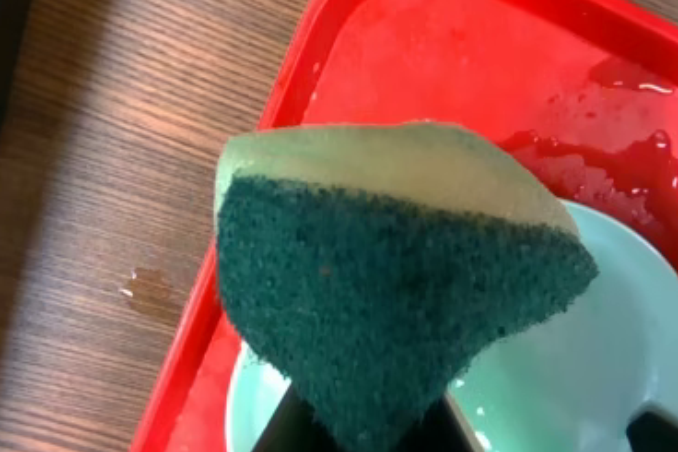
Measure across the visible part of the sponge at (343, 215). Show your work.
Physical size ≈ 3.8 cm
Edges: (266, 133), (474, 355)
Size in the image = √((474 − 266)² + (355 − 133)²) = 304 px
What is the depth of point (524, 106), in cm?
21.4
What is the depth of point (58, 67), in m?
0.20
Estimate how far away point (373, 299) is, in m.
0.07
